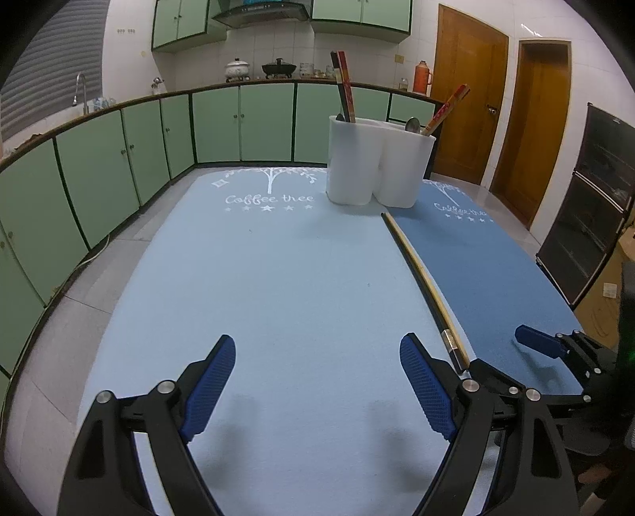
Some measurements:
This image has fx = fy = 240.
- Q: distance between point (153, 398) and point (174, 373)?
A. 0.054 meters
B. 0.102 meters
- B.
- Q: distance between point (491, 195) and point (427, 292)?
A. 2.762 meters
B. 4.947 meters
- A.
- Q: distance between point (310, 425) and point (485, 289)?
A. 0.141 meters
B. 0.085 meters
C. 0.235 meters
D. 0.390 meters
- C.
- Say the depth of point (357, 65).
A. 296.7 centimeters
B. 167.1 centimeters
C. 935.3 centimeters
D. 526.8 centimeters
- B.
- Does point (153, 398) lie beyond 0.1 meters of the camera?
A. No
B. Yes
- A.
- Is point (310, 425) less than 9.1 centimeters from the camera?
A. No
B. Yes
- A.
